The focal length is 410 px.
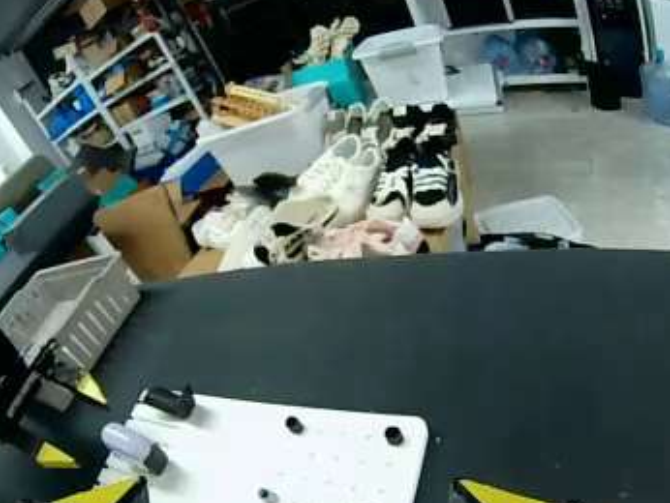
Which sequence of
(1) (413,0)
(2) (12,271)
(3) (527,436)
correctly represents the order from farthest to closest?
(1) (413,0), (2) (12,271), (3) (527,436)

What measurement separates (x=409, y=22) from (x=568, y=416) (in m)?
3.472

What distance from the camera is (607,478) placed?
18.9cm

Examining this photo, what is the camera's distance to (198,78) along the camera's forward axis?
3.358 meters

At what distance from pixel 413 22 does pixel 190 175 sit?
2.216 m

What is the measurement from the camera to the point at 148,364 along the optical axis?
43.4cm

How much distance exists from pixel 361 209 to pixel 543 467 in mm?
792

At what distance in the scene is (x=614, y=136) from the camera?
1916 millimetres

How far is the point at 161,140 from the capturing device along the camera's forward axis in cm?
345.9

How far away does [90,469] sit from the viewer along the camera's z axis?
1.081ft

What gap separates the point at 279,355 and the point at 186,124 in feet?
11.782

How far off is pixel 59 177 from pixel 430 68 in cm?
321.4

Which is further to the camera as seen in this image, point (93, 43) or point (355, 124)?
point (93, 43)

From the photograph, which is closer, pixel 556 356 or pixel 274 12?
pixel 556 356

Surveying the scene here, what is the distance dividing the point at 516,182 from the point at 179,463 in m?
1.909

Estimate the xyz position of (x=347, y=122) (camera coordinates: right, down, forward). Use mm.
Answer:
(44, -414, 1263)

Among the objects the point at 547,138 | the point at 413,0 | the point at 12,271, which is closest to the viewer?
the point at 12,271

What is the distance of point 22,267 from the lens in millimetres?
1141

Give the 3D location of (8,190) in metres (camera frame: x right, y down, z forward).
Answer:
(-2.820, -0.714, 2.760)

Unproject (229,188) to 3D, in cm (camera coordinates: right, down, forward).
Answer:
(-55.3, -35.0, 212.6)

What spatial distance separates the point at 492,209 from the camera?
1.665m

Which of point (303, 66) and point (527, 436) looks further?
point (303, 66)

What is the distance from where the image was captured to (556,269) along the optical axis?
34.1 centimetres
